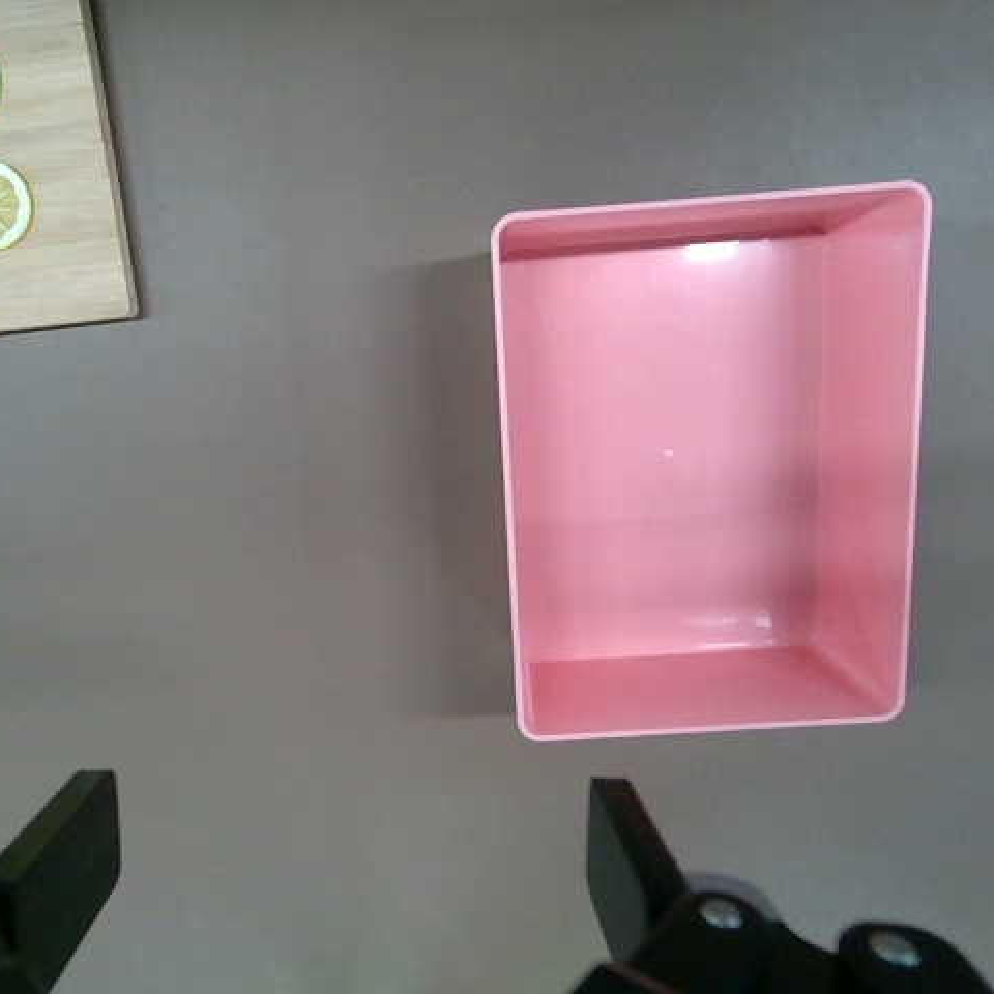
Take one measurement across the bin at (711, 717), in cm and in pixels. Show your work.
Physical size ≈ 25.5 cm
Edges: (505, 474), (918, 450)
Size in pixels = √((918 - 505)² + (474 - 450)²) = 414 px
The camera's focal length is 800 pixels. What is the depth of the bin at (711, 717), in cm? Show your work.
Depth = focal length × physical size / size in pixels = 800 × 25.5 / 414 = 49.3 cm
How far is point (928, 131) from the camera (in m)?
0.518
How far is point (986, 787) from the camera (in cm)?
61.1
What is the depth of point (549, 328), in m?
0.553
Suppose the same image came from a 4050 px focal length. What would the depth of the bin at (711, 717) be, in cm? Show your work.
Depth = focal length × physical size / size in pixels = 4050 × 25.5 / 414 = 249.5 cm
